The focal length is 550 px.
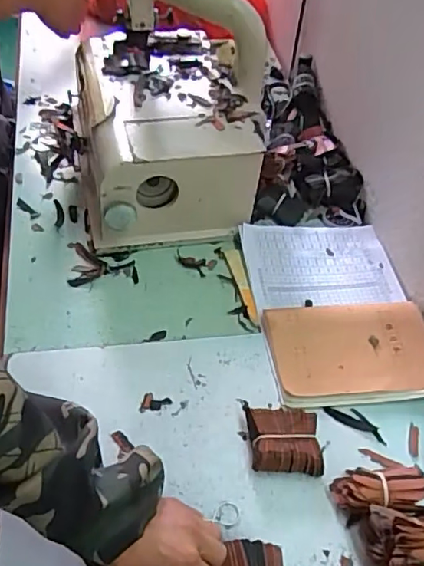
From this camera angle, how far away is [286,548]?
1.783 ft

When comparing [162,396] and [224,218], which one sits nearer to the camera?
[162,396]

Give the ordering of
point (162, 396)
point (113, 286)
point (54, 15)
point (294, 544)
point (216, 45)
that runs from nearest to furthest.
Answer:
point (294, 544), point (162, 396), point (113, 286), point (54, 15), point (216, 45)

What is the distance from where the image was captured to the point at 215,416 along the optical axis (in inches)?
25.09

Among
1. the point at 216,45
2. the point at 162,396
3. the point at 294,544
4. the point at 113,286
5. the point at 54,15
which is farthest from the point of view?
the point at 216,45

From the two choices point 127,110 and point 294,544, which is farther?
point 127,110

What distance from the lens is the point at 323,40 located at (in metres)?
1.089

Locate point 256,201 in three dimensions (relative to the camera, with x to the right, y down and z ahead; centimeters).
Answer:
(6.3, -11.7, 84.5)

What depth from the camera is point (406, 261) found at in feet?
2.610

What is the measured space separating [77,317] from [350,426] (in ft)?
1.208

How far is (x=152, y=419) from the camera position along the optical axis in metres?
0.623

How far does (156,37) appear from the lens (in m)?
0.896

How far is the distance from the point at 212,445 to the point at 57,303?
0.931ft

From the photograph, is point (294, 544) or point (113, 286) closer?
point (294, 544)

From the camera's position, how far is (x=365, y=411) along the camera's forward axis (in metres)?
0.664

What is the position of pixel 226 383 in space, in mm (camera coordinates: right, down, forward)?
(16, 125, 665)

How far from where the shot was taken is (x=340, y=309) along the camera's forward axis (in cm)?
74.7

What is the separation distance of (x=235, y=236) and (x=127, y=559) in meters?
0.501

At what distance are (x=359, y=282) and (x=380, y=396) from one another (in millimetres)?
188

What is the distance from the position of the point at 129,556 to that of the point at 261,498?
178 mm

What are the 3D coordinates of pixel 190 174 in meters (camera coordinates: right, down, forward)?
(-0.031, -0.140, 0.747)

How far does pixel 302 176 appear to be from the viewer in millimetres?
913

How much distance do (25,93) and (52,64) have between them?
11.1 cm
